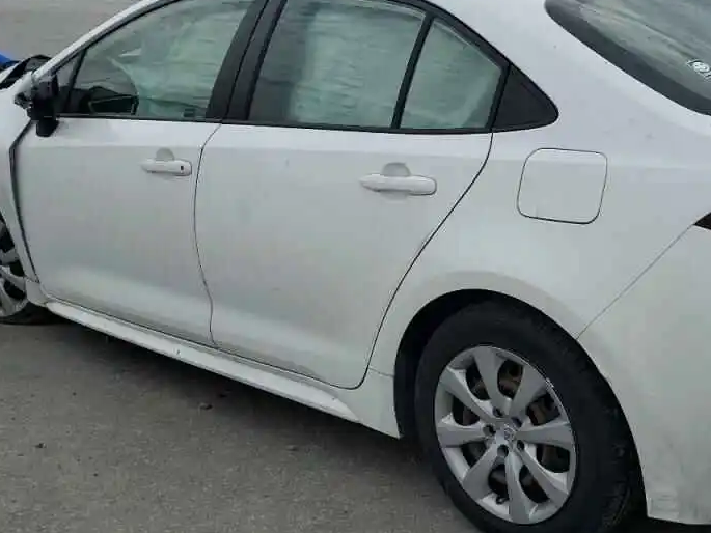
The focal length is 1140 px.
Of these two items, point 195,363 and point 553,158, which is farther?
point 195,363

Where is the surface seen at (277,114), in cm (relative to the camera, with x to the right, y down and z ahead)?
(-24, -48, 360)

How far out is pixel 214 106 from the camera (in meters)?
3.80

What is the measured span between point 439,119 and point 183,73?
1.21m

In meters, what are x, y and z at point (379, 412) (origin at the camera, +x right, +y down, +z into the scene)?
(0.07, 0.43, 3.36)

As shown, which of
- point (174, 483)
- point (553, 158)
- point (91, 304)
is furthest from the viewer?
point (91, 304)

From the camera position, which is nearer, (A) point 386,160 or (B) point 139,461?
(A) point 386,160

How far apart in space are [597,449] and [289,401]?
68.0 inches

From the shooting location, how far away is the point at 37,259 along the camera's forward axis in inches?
183

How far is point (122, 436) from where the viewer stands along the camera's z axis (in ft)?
13.2

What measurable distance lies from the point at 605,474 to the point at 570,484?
124 mm

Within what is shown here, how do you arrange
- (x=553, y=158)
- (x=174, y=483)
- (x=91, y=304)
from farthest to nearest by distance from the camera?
(x=91, y=304), (x=174, y=483), (x=553, y=158)

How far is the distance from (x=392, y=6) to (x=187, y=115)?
0.89 meters

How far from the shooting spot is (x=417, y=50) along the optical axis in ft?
10.8

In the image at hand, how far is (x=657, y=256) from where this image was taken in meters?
2.58

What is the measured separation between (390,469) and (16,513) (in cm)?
114

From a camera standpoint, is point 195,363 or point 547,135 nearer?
point 547,135

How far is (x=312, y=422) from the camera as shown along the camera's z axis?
13.4ft

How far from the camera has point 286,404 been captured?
4.25 metres

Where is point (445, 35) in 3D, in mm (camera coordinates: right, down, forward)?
(256, -655, 3216)

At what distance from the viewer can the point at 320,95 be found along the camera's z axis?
3.51m

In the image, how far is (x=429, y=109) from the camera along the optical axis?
3.19 meters

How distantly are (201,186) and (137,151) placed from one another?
0.38m
